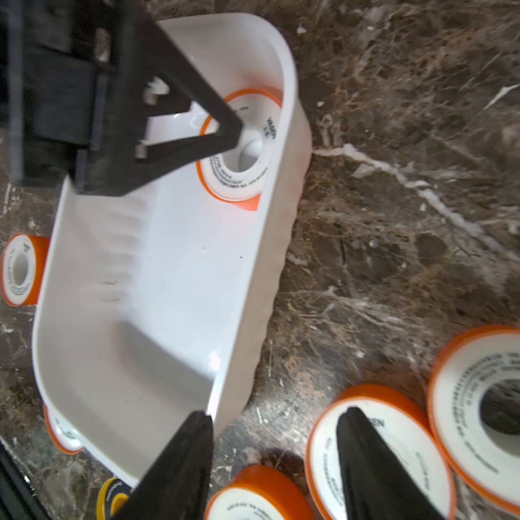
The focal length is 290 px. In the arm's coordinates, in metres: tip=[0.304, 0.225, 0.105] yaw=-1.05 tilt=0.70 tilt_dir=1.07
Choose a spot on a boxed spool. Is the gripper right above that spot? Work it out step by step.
Boxed spool: at (233, 185)
Going straight down, the gripper lands at: (338, 364)
Gap right in the picture: about -0.061 m
Gap up in the picture: about 0.107 m
Picture right, in the arm's axes = (cos(yaw), sin(yaw)) = (cos(-1.05), sin(-1.05)) = (0.498, -0.867)
Picture up, in the arm's axes = (-sin(yaw), cos(yaw)) = (0.867, 0.498)
Move = gap right * picture right + gap up * picture up = -0.061 * (0.498, -0.867) + 0.107 * (0.867, 0.498) = (0.062, 0.106) m
New position = tip + move = (0.304, 0.225) + (0.062, 0.106) = (0.366, 0.331) m
Distance to move = sqrt(0.062^2 + 0.106^2) = 0.123 m
Lined up (within 0.02 m)? 0.123 >= 0.02, so no
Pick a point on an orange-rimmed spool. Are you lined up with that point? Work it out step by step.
Orange-rimmed spool: at (423, 463)
Going straight down, the gripper lands at: (338, 364)
Gap right in the picture: about 0.045 m
Gap up in the picture: about -0.036 m
Picture right, in the arm's axes = (cos(yaw), sin(yaw)) = (cos(-1.05), sin(-1.05)) = (0.498, -0.867)
Picture up, in the arm's axes = (-sin(yaw), cos(yaw)) = (0.867, 0.498)
Move = gap right * picture right + gap up * picture up = 0.045 * (0.498, -0.867) + (-0.036) * (0.867, 0.498) = (-0.009, -0.057) m
New position = tip + move = (0.304, 0.225) + (-0.009, -0.057) = (0.295, 0.168) m
Distance to move = sqrt((-0.009)^2 + (-0.057)^2) = 0.058 m
Lined up (within 0.02 m)? 0.058 >= 0.02, so no
